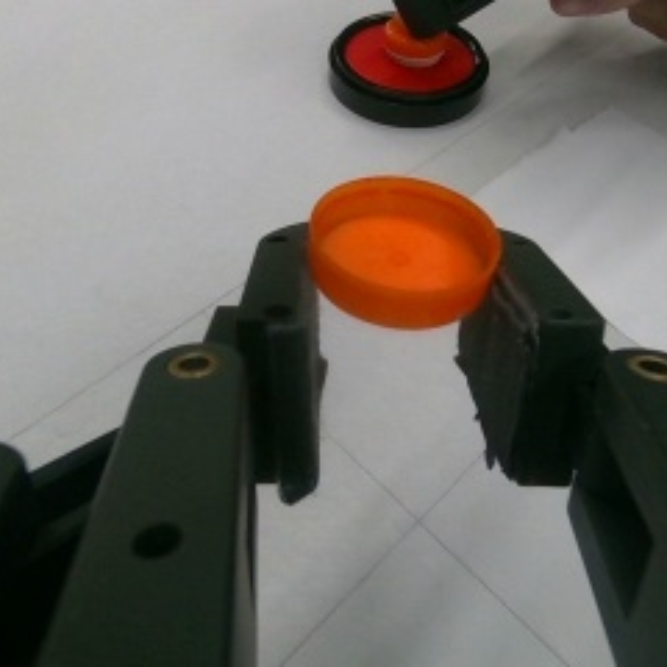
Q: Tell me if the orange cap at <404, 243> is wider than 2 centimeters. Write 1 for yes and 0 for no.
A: 1
